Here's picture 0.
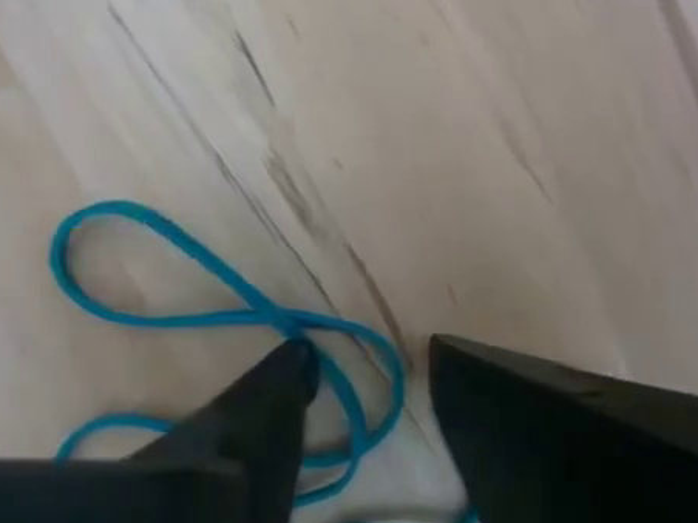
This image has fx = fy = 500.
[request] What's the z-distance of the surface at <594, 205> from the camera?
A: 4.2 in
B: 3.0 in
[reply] A
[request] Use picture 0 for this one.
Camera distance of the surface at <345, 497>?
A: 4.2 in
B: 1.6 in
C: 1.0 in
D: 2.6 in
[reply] A
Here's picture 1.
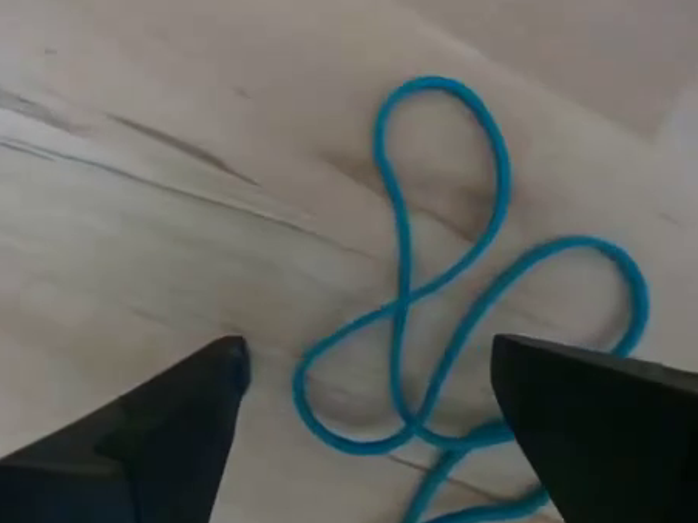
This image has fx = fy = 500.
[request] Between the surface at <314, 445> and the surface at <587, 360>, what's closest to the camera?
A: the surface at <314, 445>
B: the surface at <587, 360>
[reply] B
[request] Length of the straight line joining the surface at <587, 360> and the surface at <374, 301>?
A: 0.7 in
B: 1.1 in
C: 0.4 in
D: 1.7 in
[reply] D
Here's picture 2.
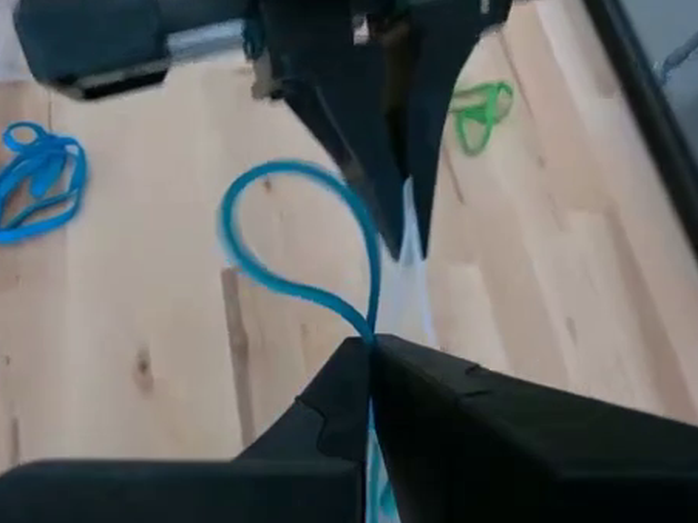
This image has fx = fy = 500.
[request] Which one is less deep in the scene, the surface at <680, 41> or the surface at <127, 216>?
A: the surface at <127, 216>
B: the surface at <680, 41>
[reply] A
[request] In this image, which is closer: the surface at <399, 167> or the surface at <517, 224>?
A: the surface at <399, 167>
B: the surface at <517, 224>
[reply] A
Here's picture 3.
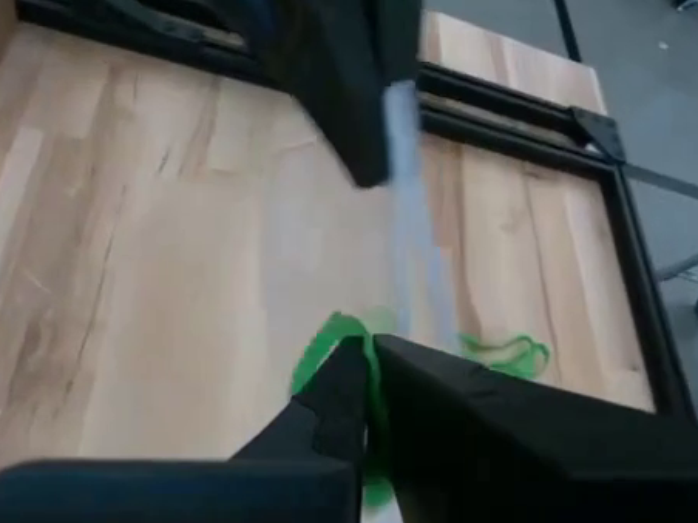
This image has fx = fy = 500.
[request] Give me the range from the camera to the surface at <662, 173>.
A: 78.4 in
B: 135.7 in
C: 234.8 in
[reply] A
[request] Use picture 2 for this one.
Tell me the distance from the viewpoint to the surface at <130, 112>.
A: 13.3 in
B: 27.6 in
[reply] A
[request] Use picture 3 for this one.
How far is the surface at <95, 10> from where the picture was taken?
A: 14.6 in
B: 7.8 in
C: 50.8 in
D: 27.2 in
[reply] A
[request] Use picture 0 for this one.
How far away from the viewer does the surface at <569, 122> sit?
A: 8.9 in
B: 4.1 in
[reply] B
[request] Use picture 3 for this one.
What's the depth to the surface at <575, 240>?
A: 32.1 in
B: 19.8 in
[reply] B
